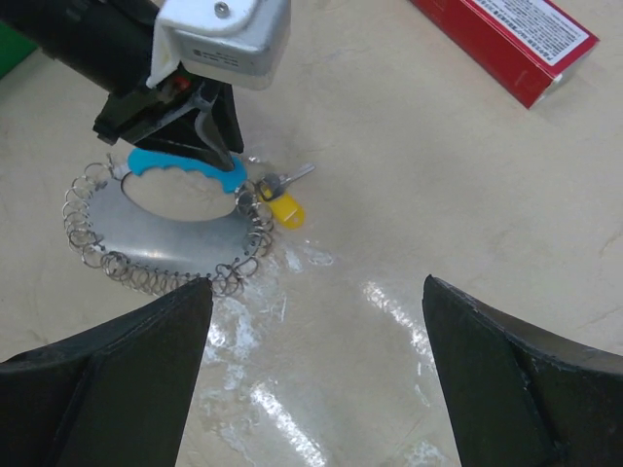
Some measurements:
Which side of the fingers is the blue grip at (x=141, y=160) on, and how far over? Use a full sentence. The lateral shift required before the jaws line up with the blue grip at (x=141, y=160) is 6.5 inches left.
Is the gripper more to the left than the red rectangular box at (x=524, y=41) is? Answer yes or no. yes
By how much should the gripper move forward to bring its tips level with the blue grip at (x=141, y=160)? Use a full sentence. The remaining forward travel before the fingers are even with the blue grip at (x=141, y=160) is 7.9 inches.
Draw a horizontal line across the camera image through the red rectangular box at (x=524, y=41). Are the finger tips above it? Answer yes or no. No.
